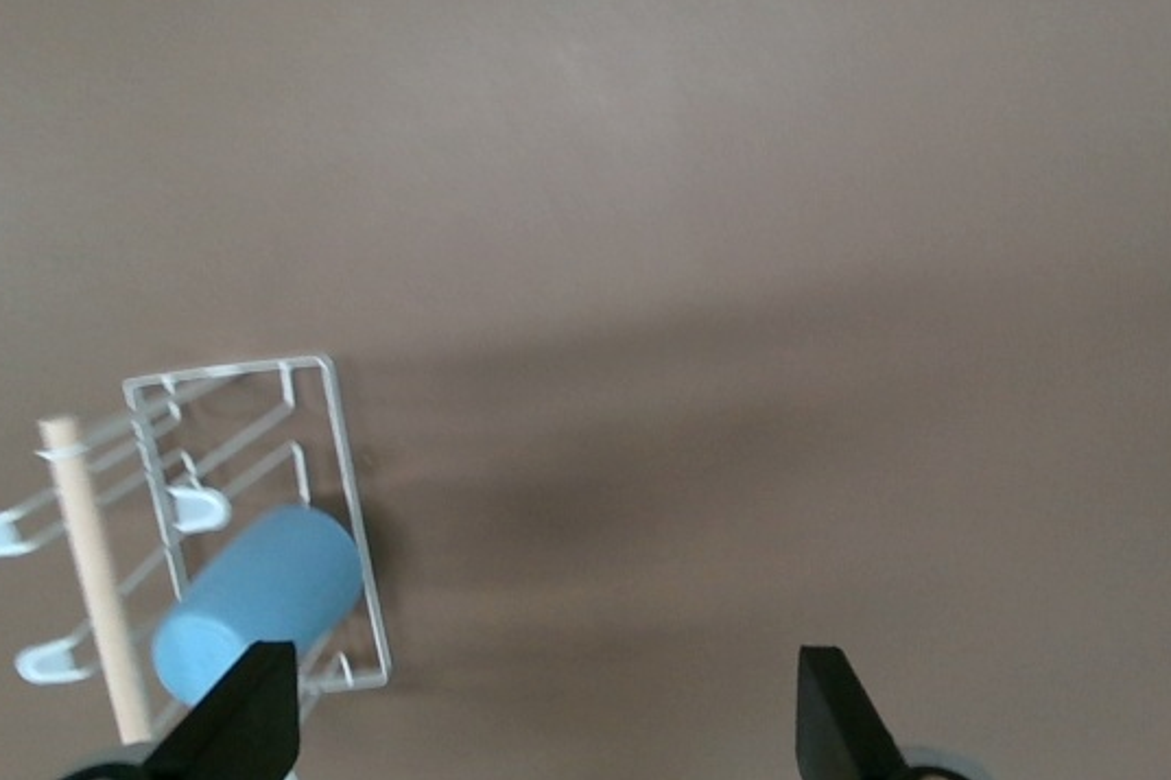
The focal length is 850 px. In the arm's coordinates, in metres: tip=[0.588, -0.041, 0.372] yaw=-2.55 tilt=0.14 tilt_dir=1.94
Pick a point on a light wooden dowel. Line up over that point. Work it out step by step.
Light wooden dowel: pixel (90, 560)
Where the gripper would land: (606, 307)
Offset right in the picture ≈ -0.235 m
Offset up in the picture ≈ -0.083 m
Picture right, in the arm's axes = (cos(yaw), sin(yaw)) = (cos(-2.55), sin(-2.55)) = (-0.830, -0.558)
Picture up, in the arm's axes = (-sin(yaw), cos(yaw)) = (0.558, -0.830)
Move = offset right × picture right + offset up × picture up = -0.235 × (-0.830, -0.558) + (-0.083) × (0.558, -0.830) = (0.149, 0.200) m
Target = tip + move = (0.588, -0.041) + (0.149, 0.200) = (0.737, 0.159) m
Distance to move = √(0.149² + 0.200²) = 0.249 m
Lined up to begin with (within 0.02 m)? 0.249 ≥ 0.02, so no
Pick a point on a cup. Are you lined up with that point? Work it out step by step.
Cup: pixel (256, 601)
Where the gripper would land: (606, 307)
Offset right in the picture ≈ -0.180 m
Offset up in the picture ≈ -0.126 m
Picture right, in the arm's axes = (cos(yaw), sin(yaw)) = (cos(-2.55), sin(-2.55)) = (-0.830, -0.558)
Picture up, in the arm's axes = (-sin(yaw), cos(yaw)) = (0.558, -0.830)
Move = offset right × picture right + offset up × picture up = -0.180 × (-0.830, -0.558) + (-0.126) × (0.558, -0.830) = (0.079, 0.205) m
Target = tip + move = (0.588, -0.041) + (0.079, 0.205) = (0.667, 0.164) m
Distance to move = √(0.079² + 0.205²) = 0.220 m
Lined up (within 0.02 m)? 0.220 ≥ 0.02, so no
